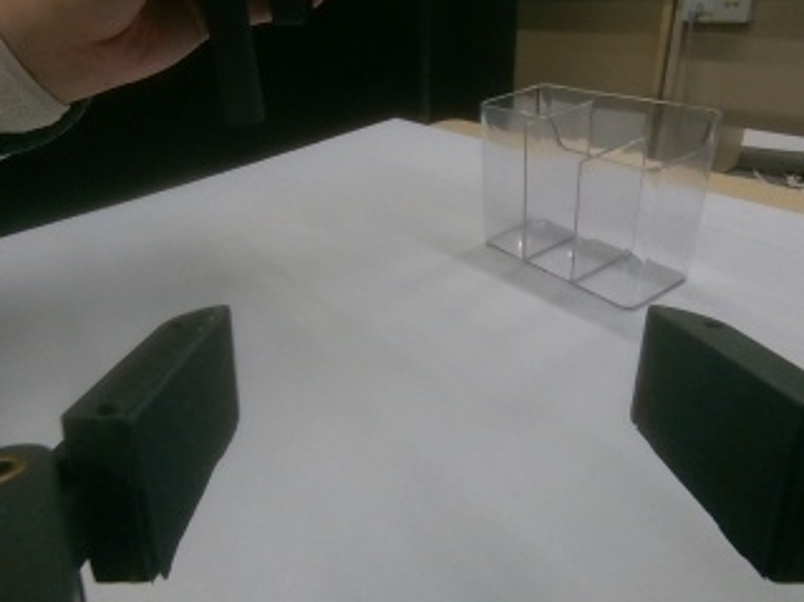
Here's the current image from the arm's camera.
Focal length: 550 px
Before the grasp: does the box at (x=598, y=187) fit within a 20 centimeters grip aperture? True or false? true
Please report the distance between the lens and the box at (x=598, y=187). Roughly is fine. 30 centimeters
